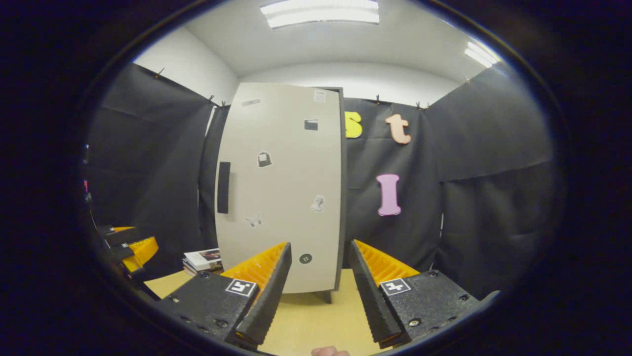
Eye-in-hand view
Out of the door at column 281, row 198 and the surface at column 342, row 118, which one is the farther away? surface at column 342, row 118
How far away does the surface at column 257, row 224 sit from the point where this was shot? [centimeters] 37.7
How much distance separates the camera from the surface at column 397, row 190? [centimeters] 93.8
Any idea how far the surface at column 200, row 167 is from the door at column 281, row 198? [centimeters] 77.1
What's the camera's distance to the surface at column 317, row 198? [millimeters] 422
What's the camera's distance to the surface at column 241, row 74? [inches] 62.7
